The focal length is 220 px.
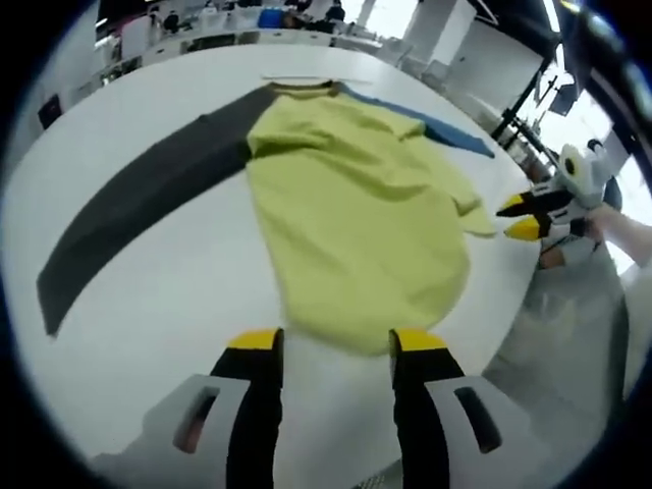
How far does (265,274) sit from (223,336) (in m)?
0.053

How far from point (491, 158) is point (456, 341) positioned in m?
0.516

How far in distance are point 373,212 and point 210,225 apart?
5.64 inches

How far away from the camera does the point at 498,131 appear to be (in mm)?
687

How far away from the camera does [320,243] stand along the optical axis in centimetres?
16.6

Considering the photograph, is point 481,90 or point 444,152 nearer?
point 444,152

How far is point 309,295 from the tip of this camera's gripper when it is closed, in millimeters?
26

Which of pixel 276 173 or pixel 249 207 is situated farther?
pixel 276 173

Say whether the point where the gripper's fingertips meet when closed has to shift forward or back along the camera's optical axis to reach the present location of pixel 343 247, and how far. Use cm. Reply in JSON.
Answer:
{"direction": "forward", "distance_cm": 4.5}

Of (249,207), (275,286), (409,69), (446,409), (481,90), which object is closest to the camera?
(446,409)

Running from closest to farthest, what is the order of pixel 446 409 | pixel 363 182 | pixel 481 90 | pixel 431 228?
pixel 446 409 → pixel 431 228 → pixel 363 182 → pixel 481 90

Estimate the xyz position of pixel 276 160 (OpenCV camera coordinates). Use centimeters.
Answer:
(-5.8, -7.9, 20.2)

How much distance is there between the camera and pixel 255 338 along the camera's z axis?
0.294 ft

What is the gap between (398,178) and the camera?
0.218 metres

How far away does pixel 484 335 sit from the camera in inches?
6.25

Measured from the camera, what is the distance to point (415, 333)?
0.313 feet

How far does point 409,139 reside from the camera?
302 millimetres

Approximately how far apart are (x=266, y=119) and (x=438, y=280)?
0.269m

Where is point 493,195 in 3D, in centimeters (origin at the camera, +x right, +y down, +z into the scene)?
(29.0, -8.0, 31.1)

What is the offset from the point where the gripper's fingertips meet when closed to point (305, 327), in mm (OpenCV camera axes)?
(-17, 7, 7)

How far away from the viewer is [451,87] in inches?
134.24

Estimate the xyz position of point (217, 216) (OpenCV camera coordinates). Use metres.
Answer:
(-0.096, -0.018, 0.157)

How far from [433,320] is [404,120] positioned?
0.311m

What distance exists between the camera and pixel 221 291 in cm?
12.9

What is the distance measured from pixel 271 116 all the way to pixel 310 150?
3.55 inches

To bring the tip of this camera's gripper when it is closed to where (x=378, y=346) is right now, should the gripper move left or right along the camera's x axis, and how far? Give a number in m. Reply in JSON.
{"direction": "right", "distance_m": 0.033}

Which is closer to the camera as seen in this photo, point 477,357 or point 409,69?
point 477,357
